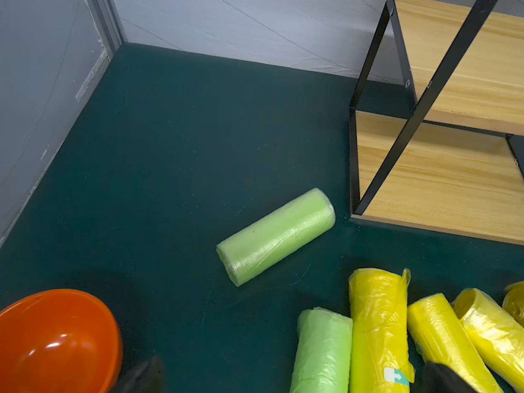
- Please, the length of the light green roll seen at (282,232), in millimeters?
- 136 millimeters.
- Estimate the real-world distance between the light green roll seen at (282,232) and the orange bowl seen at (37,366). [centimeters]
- 24.1 centimeters.
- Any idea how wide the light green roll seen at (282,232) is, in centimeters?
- 4.8 centimeters.
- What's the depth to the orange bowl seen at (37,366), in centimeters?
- 23.9 centimeters.
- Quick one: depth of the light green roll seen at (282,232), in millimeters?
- 310 millimeters.
